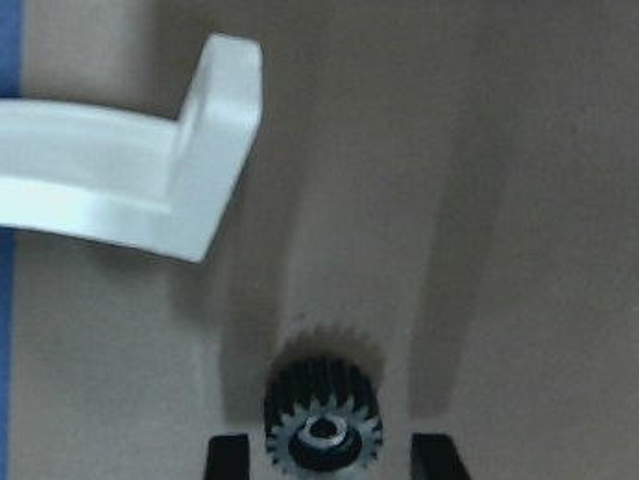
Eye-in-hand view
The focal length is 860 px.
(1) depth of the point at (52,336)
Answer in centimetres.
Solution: 15.5 centimetres or so.
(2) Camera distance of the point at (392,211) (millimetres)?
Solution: 149 millimetres from the camera.
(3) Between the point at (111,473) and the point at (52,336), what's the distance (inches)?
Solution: Best guess: 1.4 inches.
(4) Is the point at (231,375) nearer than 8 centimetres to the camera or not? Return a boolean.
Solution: false
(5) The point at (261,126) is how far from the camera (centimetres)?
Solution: The depth is 13.9 centimetres.
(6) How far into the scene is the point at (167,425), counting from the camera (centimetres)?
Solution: 16.8 centimetres, roughly.
